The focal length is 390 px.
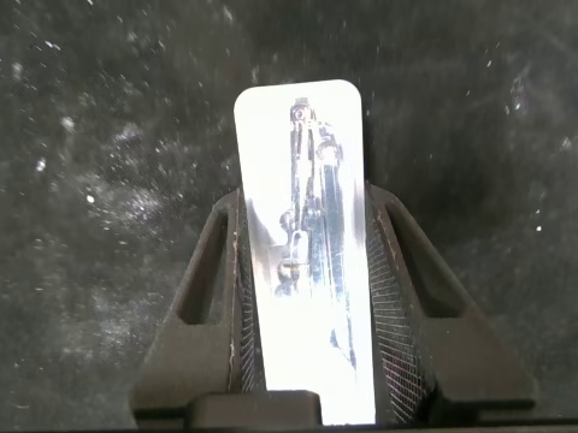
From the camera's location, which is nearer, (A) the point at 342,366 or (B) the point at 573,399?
(A) the point at 342,366

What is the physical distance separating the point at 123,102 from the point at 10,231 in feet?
0.185

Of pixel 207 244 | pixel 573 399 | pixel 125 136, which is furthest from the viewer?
pixel 573 399

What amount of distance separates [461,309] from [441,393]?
0.021 meters

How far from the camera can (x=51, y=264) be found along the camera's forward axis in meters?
0.125

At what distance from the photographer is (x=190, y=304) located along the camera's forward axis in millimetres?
82

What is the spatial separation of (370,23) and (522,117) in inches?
2.30

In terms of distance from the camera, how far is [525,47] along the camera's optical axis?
0.407ft

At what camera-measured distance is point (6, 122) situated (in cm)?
11.4

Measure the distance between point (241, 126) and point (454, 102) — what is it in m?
0.068

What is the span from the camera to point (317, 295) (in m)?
0.122

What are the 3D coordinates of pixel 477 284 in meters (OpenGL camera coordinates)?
(0.067, -0.024, -0.141)

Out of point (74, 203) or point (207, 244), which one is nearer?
point (207, 244)

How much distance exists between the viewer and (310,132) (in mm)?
114

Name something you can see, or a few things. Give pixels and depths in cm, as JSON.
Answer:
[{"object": "flat white packet", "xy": [301, 229], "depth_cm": 11.7}]

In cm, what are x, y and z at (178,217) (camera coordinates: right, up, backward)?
(-3.6, 0.0, -12.6)

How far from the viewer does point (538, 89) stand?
0.418ft

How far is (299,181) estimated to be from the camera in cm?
11.5
